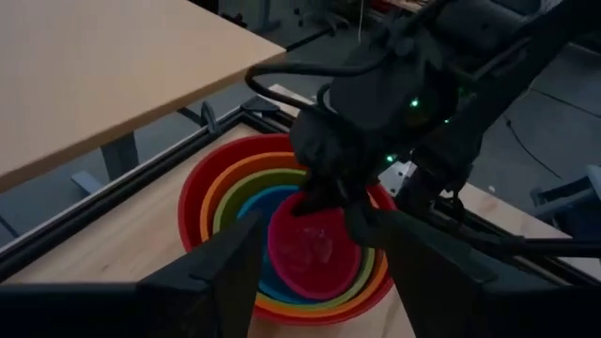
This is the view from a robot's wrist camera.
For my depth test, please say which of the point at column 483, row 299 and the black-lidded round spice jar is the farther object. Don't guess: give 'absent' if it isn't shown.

absent

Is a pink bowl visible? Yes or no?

yes

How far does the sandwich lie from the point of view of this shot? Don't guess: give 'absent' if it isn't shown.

absent

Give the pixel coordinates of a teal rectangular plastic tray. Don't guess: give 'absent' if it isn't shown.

absent

